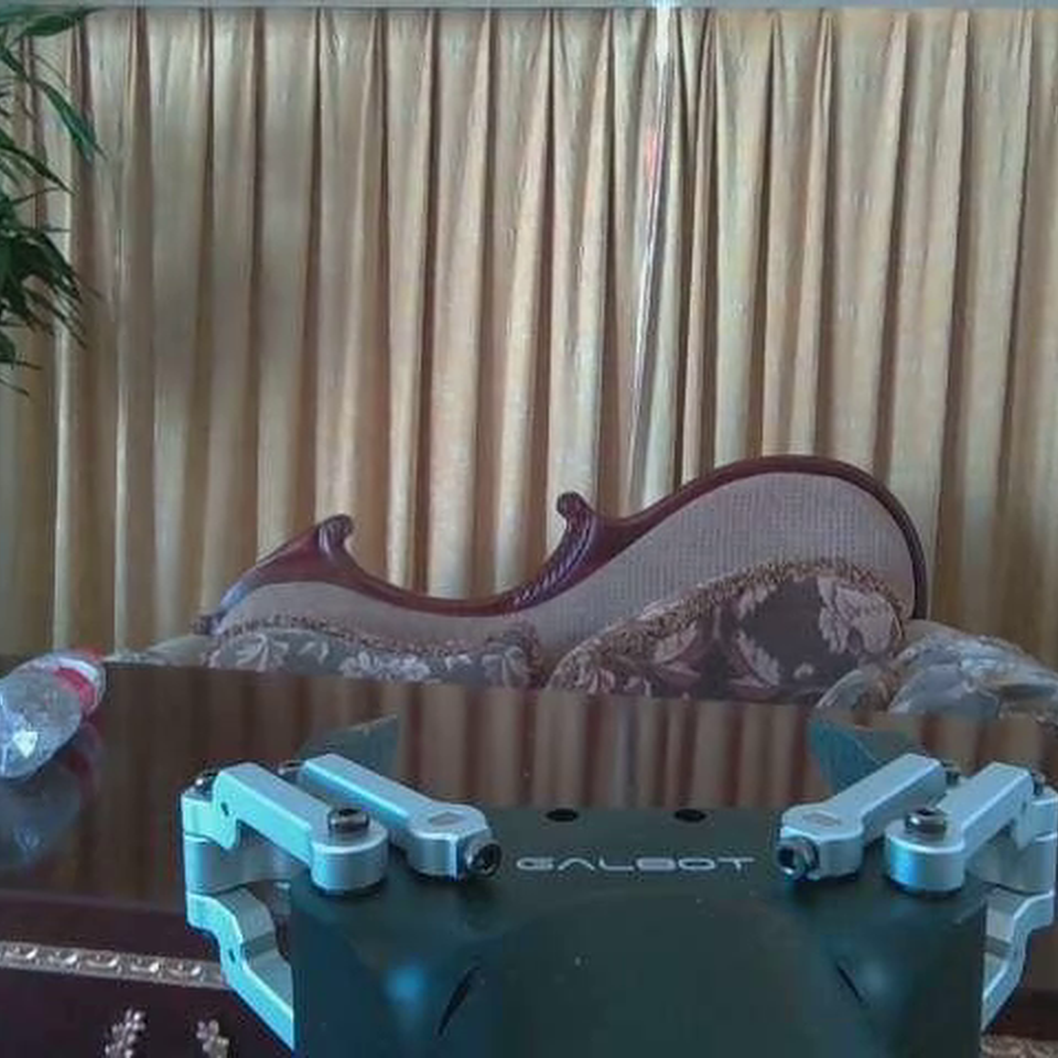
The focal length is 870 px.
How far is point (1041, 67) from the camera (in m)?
2.404
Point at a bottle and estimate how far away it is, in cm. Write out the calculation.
Location: (12, 726)
Endpoints: (6, 675), (57, 750)
Size in the image = sqrt((57 - 6)^2 + (750 - 675)^2) = 91 px
Real size: about 6.0 cm
Distance from the camera = focal length * real size / size in the image = 870 * 6.0 / 91 = 57.4 cm
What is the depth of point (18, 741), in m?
0.548
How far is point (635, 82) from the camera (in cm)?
244.7
